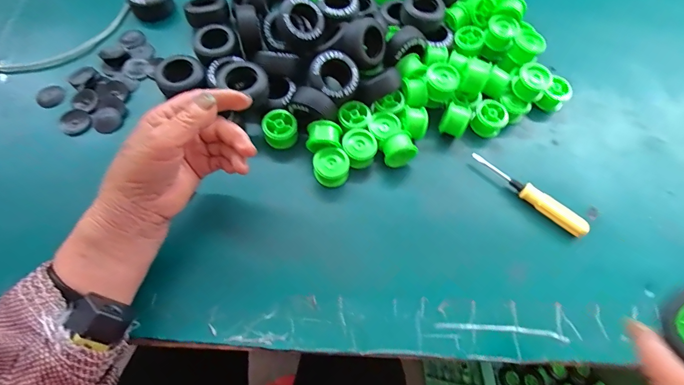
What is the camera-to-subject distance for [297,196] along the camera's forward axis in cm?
36.3

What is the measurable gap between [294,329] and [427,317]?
0.113m

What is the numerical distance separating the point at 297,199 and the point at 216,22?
218 millimetres

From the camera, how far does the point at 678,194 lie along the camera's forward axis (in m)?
0.366

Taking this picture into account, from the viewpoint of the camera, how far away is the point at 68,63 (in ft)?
1.222

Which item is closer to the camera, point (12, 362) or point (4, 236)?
point (12, 362)

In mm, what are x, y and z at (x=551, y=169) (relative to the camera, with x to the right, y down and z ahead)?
(222, -24, 381)

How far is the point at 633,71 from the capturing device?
0.443 m

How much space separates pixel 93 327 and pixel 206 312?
94mm

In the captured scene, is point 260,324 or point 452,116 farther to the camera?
point 452,116

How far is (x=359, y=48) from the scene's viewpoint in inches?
14.27

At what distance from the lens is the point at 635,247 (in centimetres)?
34.4

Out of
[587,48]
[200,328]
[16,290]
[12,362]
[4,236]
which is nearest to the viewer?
[12,362]

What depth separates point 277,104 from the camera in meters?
0.365

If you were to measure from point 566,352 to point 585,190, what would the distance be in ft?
0.542

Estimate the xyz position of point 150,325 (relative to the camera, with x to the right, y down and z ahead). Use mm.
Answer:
(-155, 107, 290)

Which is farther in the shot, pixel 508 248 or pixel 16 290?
pixel 508 248

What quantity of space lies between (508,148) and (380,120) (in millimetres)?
145

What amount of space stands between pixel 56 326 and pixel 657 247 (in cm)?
49.4

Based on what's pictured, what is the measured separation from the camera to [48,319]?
22.6 cm

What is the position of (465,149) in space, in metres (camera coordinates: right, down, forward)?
(0.134, -0.046, 0.389)

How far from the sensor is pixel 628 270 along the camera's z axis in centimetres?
33.4

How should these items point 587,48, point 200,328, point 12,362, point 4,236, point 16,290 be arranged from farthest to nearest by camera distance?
point 587,48 > point 4,236 > point 200,328 > point 16,290 > point 12,362
